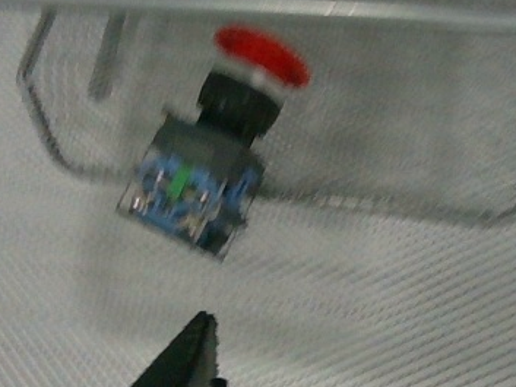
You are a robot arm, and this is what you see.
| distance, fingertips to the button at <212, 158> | 0.116 m |
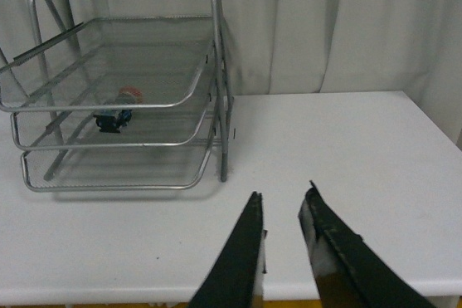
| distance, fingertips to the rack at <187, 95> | 0.293 m |
